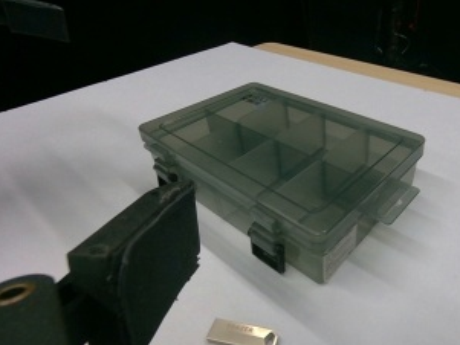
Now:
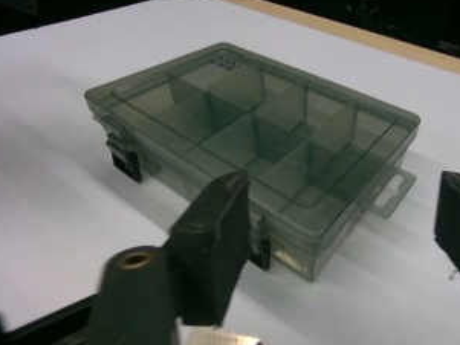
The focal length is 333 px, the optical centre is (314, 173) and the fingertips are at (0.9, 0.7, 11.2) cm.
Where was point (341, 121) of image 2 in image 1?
[352, 143]
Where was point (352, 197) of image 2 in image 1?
[353, 205]
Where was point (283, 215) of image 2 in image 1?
[293, 218]
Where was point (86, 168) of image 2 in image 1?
[135, 188]
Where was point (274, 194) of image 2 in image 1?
[287, 202]
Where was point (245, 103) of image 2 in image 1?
[268, 130]
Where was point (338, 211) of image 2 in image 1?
[340, 216]
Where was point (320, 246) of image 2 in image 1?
[325, 246]
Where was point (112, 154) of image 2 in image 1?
[157, 176]
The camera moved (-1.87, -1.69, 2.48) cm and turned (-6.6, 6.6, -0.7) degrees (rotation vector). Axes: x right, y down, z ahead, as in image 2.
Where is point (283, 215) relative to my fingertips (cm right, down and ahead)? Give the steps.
In image 1: (293, 218)
Lens distortion: small
With the camera's turn undone = (293, 218) rotated by (6.6, -6.6, 0.7) degrees = (254, 179)
Shift in y = 179 - 215 = -36 px
Pixels from centre = 179 - 173 = 6 px
Depth = (focal length * move down - pixels from centre * move ahead) / shift = (333 * (-1.69) - 6 * 2.48) / (-36) = (-562.77 - 14.88) / (-36) = -577.65 / (-36) = 16.0 cm
Right of the camera = (x - centre x) * depth / focal length = (283 - 314) * 16.0 / 333 = -1.5 cm
Down from the camera = (y - centre y) * depth / focal length = (215 - 173) * 16.0 / 333 = 2.0 cm
Offset = (right, down, depth) - fingertips = (-1.5, 2.0, 16.0) - (0.9, 0.7, 11.2) = (-2.4, 1.3, 4.8) cm
Between the fingers? no
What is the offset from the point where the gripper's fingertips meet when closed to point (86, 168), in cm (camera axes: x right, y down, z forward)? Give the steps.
In image 1: (135, 188)
Lens distortion: small
With the camera's turn undone = (135, 188) rotated by (6.6, -6.6, 0.7) degrees = (82, 147)
Shift in y = 147 - 168 = -21 px
Pixels from centre = 147 - 173 = -26 px
Depth = (focal length * move down - pixels from centre * move ahead) / shift = (333 * (-1.69) - (-26) * 2.48) / (-21) = (-562.77 - (-64.48)) / (-21) = -498.29 / (-21) = 23.7 cm
Right of the camera ~ -16.4 cm
Down from the camera ~ -0.3 cm
Offset = (right, down, depth) - fingertips = (-16.4, -0.3, 23.7) - (0.9, 0.7, 11.2) = (-17.3, -1.0, 12.5) cm
Between the fingers? no
